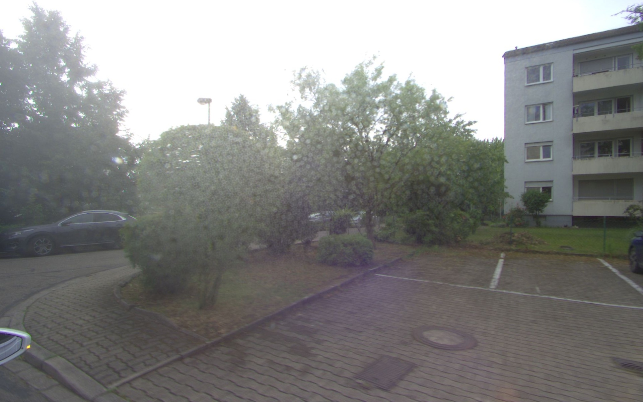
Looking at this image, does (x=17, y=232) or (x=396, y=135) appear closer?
(x=396, y=135)

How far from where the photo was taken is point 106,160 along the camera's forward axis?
1507cm

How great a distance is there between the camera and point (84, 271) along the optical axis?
8304 mm

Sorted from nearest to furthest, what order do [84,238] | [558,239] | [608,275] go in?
[608,275] → [84,238] → [558,239]

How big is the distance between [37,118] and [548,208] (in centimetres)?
3136

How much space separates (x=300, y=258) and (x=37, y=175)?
1317 centimetres

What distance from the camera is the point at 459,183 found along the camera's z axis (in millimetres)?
17590

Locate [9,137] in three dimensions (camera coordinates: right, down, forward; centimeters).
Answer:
(-1296, -277, 1363)

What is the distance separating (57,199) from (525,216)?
2809 cm

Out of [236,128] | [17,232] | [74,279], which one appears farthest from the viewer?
[17,232]

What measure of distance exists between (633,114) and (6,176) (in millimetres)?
34331

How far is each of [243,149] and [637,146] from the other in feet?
95.1

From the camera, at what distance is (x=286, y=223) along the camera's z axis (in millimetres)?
10016

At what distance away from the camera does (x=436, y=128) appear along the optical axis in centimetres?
889

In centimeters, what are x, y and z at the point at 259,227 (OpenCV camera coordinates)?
(-93, 29, 493)

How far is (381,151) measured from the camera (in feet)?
36.3

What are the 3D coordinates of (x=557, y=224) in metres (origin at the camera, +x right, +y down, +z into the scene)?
(16.98, 1.21, 23.65)

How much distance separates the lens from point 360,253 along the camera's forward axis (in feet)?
27.2

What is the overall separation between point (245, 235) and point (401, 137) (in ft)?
19.5

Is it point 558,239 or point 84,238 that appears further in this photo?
point 558,239

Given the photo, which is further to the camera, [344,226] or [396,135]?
[344,226]

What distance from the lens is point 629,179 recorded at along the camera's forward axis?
22464 millimetres

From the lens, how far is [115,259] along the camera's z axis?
10.2 m
